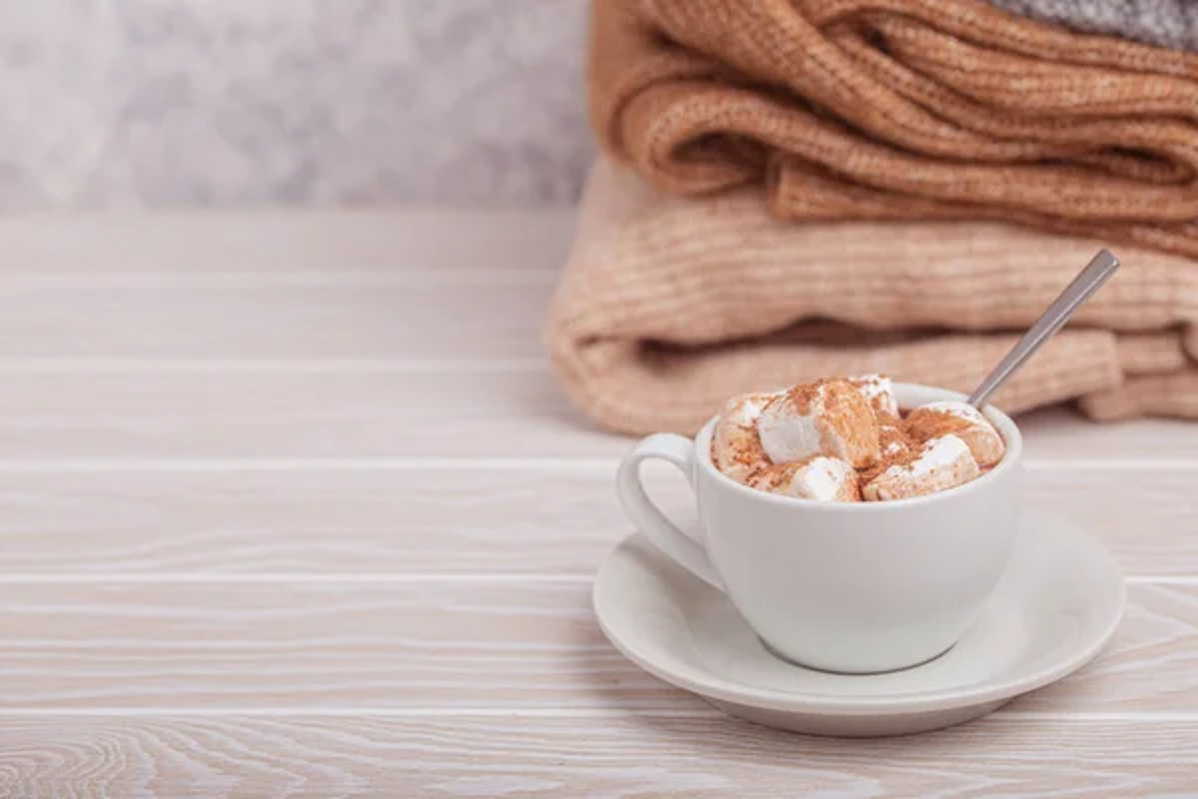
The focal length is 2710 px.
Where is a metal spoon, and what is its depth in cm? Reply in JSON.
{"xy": [1049, 324], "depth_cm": 80.1}
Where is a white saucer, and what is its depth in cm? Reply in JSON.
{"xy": [861, 706], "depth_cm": 71.8}
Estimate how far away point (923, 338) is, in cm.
98.7
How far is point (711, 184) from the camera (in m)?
0.962
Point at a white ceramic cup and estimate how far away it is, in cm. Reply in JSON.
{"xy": [841, 552], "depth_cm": 72.9}
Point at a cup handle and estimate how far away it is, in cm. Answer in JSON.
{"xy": [653, 514], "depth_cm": 79.3}
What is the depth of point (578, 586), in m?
0.841
